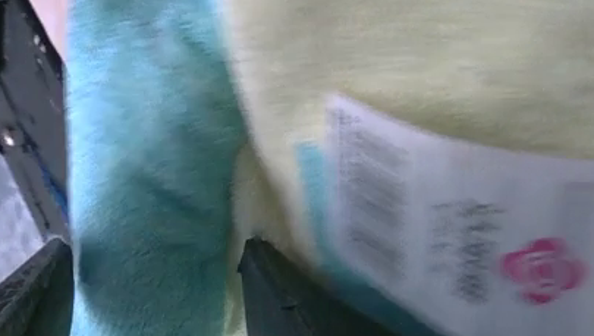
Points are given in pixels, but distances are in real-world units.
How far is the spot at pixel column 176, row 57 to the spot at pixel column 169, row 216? 34 millimeters
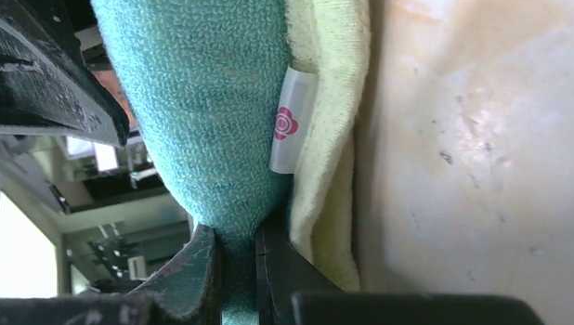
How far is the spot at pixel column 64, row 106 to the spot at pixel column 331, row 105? 87 millimeters
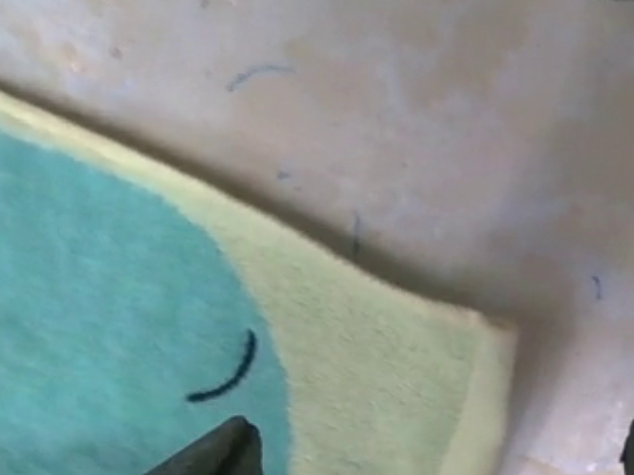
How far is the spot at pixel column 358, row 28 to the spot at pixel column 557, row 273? 83 millimeters
